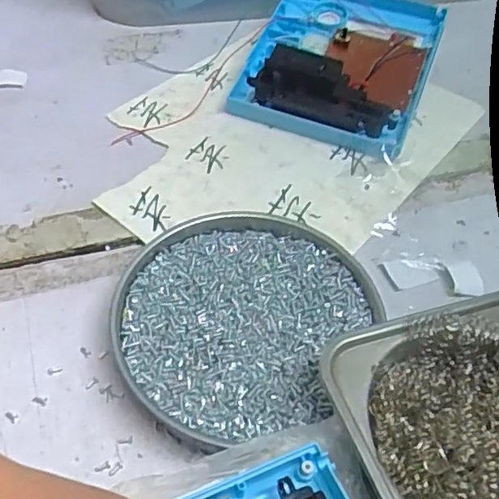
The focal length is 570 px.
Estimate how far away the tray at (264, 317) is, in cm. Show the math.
Endpoints: (110, 316), (386, 316)
True size ≈ 14.7 cm
Size in pixels = 386 - 110 = 276 px
Depth = focal length · true size / size in pixels = 570 · 14.7 / 276 = 30.4 cm
